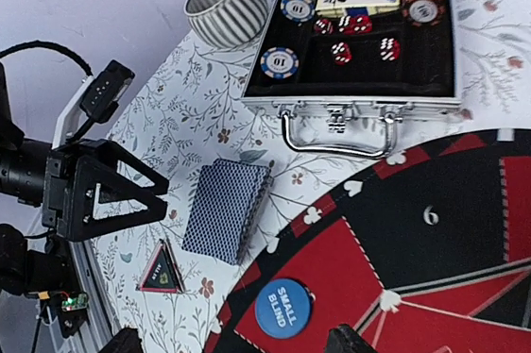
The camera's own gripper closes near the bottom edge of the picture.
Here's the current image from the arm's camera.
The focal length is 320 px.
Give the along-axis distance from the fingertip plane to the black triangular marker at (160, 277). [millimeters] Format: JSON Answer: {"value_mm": 189}
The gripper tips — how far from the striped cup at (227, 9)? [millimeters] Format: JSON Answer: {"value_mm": 342}
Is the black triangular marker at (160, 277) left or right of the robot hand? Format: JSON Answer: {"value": "left"}
